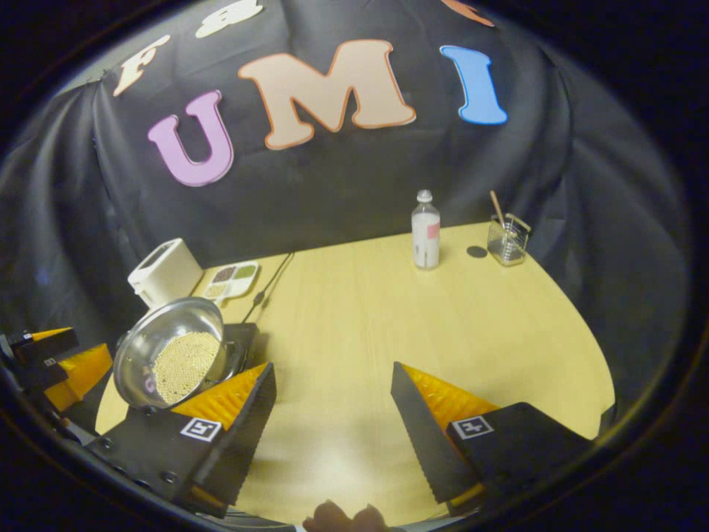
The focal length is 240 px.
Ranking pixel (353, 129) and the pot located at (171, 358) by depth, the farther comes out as pixel (353, 129).
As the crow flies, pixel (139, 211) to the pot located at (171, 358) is 590 millimetres.
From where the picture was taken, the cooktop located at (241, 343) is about 354 millimetres away.
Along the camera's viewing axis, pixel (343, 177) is 567 millimetres out.
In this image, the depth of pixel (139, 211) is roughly 527 millimetres.
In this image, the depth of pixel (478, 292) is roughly 465 millimetres.
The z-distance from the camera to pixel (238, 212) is 602 millimetres.
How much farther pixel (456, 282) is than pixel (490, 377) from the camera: 202 millimetres.
